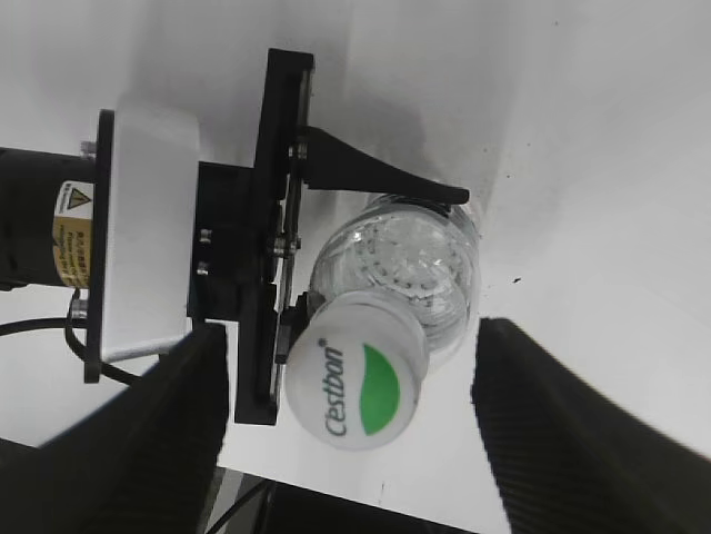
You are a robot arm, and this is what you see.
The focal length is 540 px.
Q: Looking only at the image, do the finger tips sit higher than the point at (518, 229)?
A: No.
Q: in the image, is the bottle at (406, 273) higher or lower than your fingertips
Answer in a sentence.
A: The bottle at (406, 273) is higher in the image.
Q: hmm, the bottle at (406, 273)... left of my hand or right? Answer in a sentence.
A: Measured against the claw, the bottle at (406, 273) lies right.
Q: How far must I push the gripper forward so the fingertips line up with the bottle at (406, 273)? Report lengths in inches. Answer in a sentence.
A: The gripper's remaining advance to be level with the bottle at (406, 273) is 2.1 in.
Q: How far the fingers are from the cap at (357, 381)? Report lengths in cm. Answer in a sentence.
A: The cap at (357, 381) is located 0.7 cm from the end effector's fingertips.
